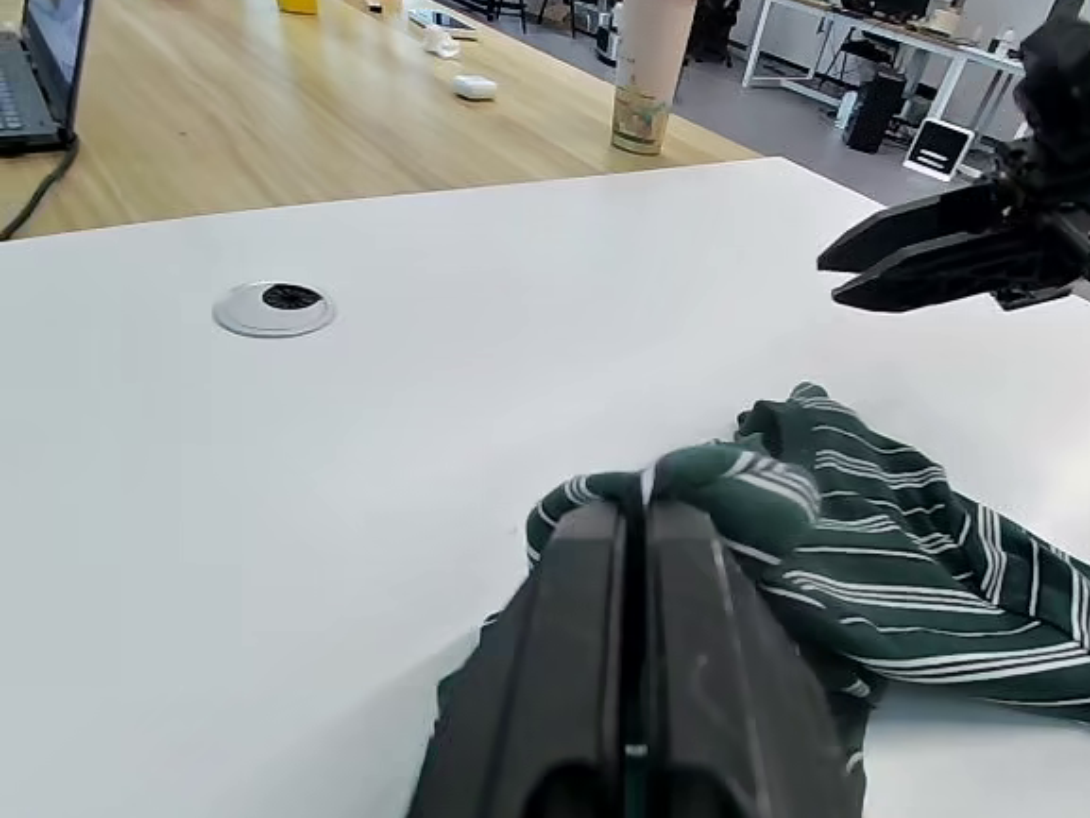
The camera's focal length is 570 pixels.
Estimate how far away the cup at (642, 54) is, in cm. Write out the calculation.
Physical span ≈ 7.3 cm
Edges: (616, 51), (682, 59)
Apparent span = sqrt((682 - 616)^2 + (59 - 51)^2) = 66 px
Depth = focal length * physical span / apparent span = 570 * 7.3 / 66 = 63.0 cm
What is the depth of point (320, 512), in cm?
23.4
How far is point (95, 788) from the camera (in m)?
0.157
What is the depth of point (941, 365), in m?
0.427
